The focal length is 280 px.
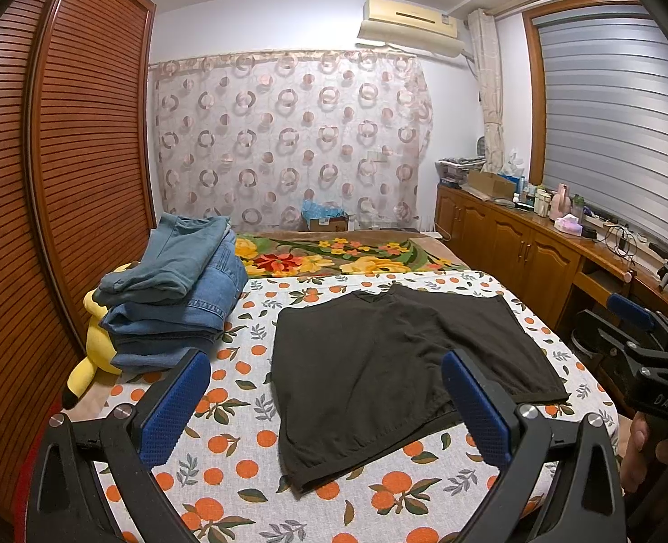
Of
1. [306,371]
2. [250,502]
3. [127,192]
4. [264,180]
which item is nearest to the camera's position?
[250,502]

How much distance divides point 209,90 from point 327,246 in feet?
5.155

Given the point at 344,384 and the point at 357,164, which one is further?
the point at 357,164

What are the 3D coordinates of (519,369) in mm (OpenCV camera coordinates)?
(248, 128, 293)

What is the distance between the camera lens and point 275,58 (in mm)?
1624

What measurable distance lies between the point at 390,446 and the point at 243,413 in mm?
153

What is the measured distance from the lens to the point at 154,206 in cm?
196.5

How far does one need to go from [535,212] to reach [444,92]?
1252 mm

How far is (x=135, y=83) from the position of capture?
77.9cm

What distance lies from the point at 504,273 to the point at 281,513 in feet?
5.766

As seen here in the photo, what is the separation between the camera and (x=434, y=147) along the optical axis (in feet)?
6.810

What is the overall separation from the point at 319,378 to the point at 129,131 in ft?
4.097

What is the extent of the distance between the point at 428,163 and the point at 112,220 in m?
2.229

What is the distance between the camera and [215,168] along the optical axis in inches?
75.77

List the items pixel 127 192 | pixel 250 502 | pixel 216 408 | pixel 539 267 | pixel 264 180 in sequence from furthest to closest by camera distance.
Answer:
pixel 264 180
pixel 539 267
pixel 127 192
pixel 216 408
pixel 250 502

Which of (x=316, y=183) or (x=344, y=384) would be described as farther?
(x=316, y=183)

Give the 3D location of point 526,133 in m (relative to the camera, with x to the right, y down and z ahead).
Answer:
(1.431, -1.020, 1.505)

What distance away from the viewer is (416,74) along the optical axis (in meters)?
1.784

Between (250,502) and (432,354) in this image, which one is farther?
(432,354)

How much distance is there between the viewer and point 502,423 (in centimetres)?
6.1

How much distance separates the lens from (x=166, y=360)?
0.273 m

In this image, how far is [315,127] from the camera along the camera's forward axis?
191.3 cm

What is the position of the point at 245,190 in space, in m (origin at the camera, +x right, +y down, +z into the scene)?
(-0.691, -0.638, 2.037)
